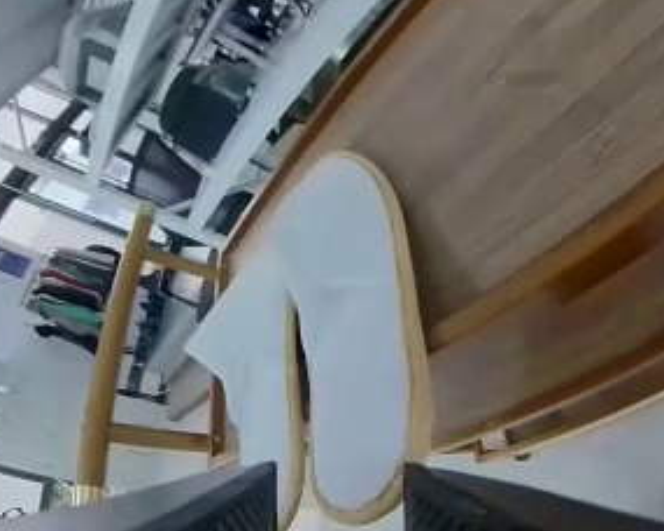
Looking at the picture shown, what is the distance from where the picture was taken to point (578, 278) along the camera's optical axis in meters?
0.110

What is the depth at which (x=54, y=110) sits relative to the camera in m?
4.651

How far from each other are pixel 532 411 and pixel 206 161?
129.5 cm

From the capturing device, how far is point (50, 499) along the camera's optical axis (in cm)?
253.8

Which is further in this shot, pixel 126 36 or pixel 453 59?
pixel 126 36

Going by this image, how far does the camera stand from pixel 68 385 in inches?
110.14

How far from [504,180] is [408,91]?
133 millimetres

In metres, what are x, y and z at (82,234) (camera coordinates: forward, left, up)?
(4.232, 3.363, 0.484)

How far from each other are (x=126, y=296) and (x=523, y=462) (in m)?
0.787

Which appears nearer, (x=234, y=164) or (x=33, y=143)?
(x=234, y=164)

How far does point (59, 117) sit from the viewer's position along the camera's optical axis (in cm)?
471.9

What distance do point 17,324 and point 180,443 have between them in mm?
4084

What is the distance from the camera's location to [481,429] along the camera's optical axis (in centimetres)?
32.3

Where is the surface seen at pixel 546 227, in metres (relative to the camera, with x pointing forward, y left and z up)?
(0.129, -0.086, 0.017)

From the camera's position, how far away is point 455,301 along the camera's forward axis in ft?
0.517

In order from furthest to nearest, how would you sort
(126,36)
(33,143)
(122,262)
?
(33,143) → (126,36) → (122,262)

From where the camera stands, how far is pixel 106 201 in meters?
1.048

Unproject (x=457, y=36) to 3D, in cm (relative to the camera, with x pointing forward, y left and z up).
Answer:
(22.4, -8.8, 16.5)

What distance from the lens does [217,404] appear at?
0.348 meters

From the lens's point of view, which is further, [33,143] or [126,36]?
[33,143]

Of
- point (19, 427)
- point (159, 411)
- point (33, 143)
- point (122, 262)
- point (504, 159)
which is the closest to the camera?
point (504, 159)

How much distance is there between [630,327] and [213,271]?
0.478 m

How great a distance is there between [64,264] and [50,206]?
5.009 ft
